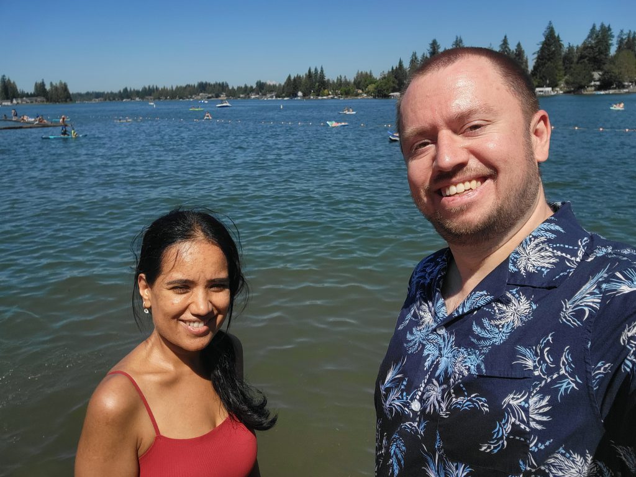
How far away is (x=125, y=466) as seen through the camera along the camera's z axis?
2.04 metres

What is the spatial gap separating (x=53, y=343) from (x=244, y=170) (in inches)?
596

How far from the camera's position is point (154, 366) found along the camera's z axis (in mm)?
2328

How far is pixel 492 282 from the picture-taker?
1.69 meters

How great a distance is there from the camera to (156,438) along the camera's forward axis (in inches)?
84.7

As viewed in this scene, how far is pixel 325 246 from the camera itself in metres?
9.65

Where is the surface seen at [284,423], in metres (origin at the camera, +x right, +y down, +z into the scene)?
(-0.34, 1.87, 4.69)

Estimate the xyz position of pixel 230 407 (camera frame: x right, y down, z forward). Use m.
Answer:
(-0.48, 0.92, 2.51)

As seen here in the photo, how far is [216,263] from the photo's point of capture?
2414mm

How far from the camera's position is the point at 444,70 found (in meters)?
1.82

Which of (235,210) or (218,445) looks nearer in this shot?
(218,445)

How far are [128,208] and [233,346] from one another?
39.1ft

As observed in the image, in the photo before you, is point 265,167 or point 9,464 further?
point 265,167

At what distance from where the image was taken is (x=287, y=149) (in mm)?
29562

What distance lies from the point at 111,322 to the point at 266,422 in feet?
16.0

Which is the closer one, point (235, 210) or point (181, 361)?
point (181, 361)

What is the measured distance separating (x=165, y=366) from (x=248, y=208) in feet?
36.6

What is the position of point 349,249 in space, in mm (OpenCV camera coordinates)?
(649, 220, 9406)

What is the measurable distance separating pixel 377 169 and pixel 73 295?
49.3ft

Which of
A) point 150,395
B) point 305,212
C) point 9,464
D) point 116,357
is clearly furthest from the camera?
point 305,212

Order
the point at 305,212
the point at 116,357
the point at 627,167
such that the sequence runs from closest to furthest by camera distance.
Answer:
the point at 116,357
the point at 305,212
the point at 627,167

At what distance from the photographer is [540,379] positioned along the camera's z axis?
1.41 metres

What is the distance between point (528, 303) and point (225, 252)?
153cm
